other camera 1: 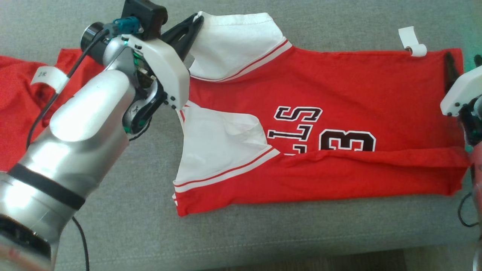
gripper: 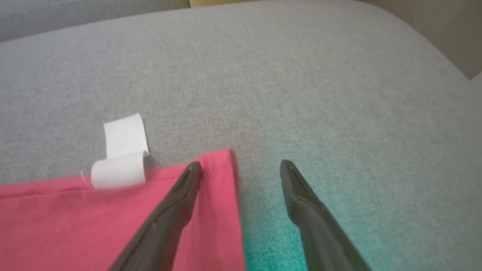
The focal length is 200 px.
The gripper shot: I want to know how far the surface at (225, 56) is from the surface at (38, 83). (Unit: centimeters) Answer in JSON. {"answer_cm": 15.8}
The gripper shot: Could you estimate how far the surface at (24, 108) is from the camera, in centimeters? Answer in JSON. {"answer_cm": 14.0}
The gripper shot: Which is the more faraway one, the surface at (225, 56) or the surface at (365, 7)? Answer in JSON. {"answer": "surface at (365, 7)"}
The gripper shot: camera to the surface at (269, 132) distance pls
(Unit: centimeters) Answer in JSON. {"answer_cm": 13.7}
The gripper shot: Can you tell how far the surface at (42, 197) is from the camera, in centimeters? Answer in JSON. {"answer_cm": 9.8}
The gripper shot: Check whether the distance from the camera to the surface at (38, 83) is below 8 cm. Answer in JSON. {"answer": false}
